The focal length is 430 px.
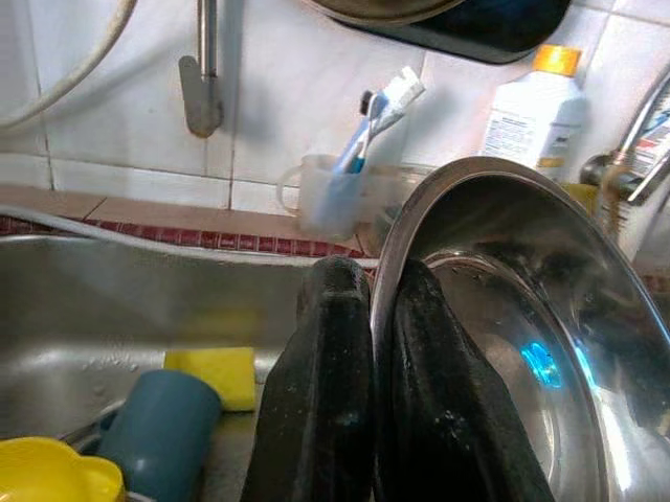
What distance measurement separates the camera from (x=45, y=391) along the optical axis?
40.6 cm

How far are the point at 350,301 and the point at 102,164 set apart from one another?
0.465 meters

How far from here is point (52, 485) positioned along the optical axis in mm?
283

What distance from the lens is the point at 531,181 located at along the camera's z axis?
0.144 metres

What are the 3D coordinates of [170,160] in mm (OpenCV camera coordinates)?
(-184, -95, 460)

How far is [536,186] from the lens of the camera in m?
0.146

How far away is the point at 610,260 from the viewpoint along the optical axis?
16.5cm

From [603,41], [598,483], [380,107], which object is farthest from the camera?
[603,41]

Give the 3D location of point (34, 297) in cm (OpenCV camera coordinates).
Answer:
(-28.9, 4.8, 39.7)

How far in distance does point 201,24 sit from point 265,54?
0.223 feet

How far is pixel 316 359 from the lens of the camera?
6.4 centimetres

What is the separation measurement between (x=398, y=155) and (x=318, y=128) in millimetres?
98

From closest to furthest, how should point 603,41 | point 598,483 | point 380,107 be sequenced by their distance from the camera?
1. point 598,483
2. point 380,107
3. point 603,41

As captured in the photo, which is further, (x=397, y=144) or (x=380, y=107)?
(x=397, y=144)

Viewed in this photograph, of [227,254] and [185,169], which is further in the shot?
[185,169]

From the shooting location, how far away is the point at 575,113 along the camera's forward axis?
0.401m

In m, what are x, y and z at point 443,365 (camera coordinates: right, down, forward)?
(0.016, 0.018, 0.064)

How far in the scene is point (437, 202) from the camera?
109 millimetres

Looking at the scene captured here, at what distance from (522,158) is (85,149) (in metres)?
0.450

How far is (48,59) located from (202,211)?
200mm

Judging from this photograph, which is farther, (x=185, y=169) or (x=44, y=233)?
(x=185, y=169)

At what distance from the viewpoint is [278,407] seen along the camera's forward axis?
6.2 cm

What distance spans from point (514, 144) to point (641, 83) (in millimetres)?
212
